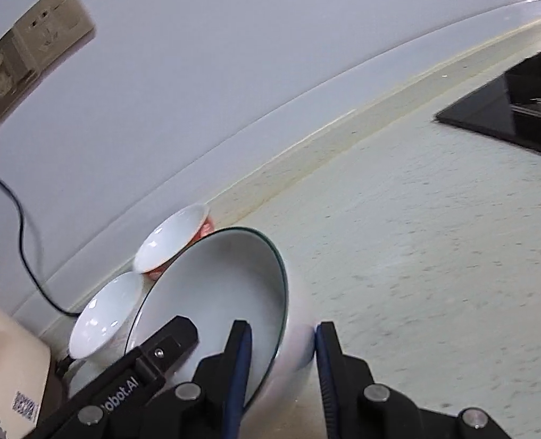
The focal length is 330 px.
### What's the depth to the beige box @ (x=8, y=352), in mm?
around 255 mm

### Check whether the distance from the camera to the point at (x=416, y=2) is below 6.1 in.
no

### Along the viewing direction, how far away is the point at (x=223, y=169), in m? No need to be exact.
around 0.41 m

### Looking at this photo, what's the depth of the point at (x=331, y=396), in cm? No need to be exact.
around 8 cm

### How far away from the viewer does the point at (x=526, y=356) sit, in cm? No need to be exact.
around 12 cm

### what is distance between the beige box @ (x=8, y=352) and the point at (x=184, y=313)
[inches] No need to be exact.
around 11 in

